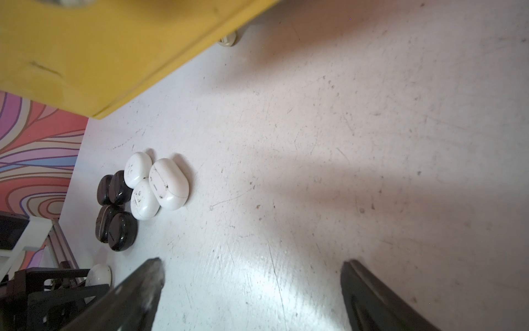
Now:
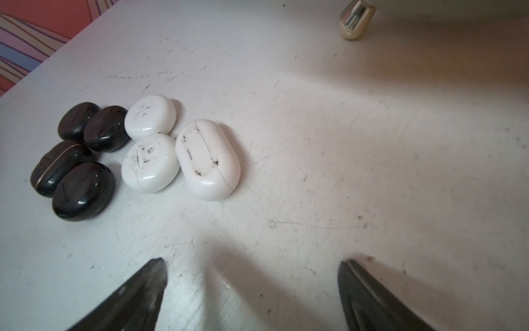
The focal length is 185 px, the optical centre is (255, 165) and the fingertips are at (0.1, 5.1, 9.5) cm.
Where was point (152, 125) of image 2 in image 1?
[138, 175]
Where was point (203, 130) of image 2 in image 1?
[158, 168]
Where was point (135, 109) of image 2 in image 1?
[126, 169]
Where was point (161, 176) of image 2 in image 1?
[151, 205]
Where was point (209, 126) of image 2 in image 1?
[161, 163]
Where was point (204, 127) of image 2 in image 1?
[158, 166]
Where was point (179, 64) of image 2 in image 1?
[144, 119]
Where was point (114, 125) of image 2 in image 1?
[121, 184]
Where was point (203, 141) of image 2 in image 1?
[159, 176]
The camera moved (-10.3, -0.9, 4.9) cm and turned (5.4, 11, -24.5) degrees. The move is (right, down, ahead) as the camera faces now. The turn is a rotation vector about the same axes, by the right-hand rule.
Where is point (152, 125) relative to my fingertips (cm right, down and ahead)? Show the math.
Same point in image 1: (138, 175)
Lens distortion: small
Without the rotation = (138, 175) rotated by (-5.4, -11, 24.5) degrees = (86, 129)
Disparity in x = 86 − 152 = -66 px
Pixels from centre = 86 − 255 = -169 px
Depth = (focal length × move right − pixels from centre × move ahead) ÷ disparity = (185 × (-10.3) − (-169) × 4.9) ÷ (-66) = (-1905.5 − (-828.1)) ÷ (-66) = -1077.4 ÷ (-66) = 16.3 cm
Right of the camera ≈ -9.0 cm
Down from the camera ≈ -3.3 cm
From the fingertips = (right, down, depth) − fingertips = (-9.0, -3.3, 16.3) − (0.1, 5.1, 9.5) = (-9.1, -8.4, 6.8) cm
Between the fingers? no
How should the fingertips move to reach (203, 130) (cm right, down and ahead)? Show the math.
Same point in image 1: (158, 168)
Lens distortion: small
Without the rotation = (158, 168) rotated by (-5.4, -11, 24.5) degrees = (114, 133)
Disparity in x = 114 − 203 = -89 px
Pixels from centre = 114 − 255 = -141 px
Depth = (focal length × move right − pixels from centre × move ahead) ÷ disparity = (185 × (-10.3) − (-141) × 4.9) ÷ (-89) = (-1905.5 − (-690.9)) ÷ (-89) = -1214.6 ÷ (-89) = 13.6 cm
Right of the camera ≈ -3.9 cm
Down from the camera ≈ -2.4 cm
From the fingertips = (right, down, depth) − fingertips = (-3.9, -2.4, 13.6) − (0.1, 5.1, 9.5) = (-4.0, -7.5, 4.1) cm
Between the fingers? no
